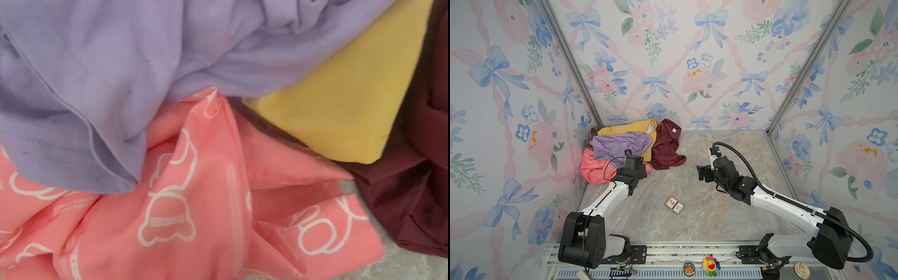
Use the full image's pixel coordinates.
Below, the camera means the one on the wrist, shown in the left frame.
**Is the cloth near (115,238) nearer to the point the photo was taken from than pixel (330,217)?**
yes

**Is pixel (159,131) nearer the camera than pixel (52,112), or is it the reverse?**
pixel (52,112)

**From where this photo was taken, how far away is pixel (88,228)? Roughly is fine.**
15 cm

